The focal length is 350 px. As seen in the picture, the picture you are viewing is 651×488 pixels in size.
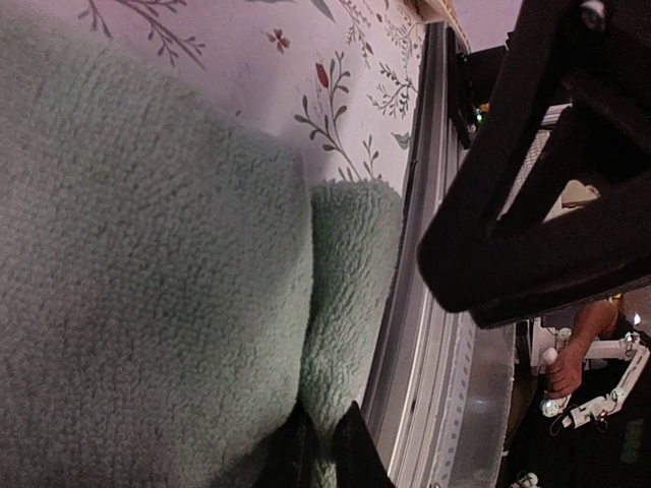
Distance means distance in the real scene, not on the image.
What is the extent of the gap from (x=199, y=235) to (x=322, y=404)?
0.05 m

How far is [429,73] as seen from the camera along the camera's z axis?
265 millimetres

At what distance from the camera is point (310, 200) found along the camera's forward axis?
0.281ft

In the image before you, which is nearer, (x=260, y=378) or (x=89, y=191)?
(x=89, y=191)

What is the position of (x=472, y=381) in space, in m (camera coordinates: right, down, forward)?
(0.135, 0.128, 0.274)

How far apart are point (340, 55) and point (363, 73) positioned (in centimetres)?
2.0

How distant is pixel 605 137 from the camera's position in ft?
0.27

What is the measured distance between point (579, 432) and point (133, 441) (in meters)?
1.00

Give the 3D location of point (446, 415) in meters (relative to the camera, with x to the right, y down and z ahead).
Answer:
(0.085, 0.122, 0.208)

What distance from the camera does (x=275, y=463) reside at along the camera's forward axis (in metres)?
0.06

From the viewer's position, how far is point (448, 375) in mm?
215

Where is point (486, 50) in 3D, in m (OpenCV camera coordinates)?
(0.185, -0.212, 0.320)

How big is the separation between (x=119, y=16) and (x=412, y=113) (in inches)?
7.22

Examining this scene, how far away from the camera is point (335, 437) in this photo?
0.259 feet

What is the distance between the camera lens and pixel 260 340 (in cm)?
7.4

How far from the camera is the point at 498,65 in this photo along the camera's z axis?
30.8 centimetres

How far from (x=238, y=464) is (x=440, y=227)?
0.234 feet

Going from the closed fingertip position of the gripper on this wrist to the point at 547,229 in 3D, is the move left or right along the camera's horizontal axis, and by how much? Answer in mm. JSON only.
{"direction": "right", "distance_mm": 38}

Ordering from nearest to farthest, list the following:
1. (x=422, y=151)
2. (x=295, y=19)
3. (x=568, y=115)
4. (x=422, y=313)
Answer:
(x=568, y=115) < (x=295, y=19) < (x=422, y=313) < (x=422, y=151)

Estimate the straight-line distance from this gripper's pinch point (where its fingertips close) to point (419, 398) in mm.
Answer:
108

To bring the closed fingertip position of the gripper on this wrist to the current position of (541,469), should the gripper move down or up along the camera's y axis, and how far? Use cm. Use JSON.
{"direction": "down", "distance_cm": 52.4}

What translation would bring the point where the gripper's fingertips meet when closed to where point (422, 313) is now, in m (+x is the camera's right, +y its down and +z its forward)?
(0.057, -0.009, 0.095)

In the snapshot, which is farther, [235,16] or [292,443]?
[235,16]

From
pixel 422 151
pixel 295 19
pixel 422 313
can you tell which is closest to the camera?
pixel 295 19

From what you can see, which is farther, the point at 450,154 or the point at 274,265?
the point at 450,154

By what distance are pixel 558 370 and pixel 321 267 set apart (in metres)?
0.93

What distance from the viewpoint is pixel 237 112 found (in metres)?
0.09
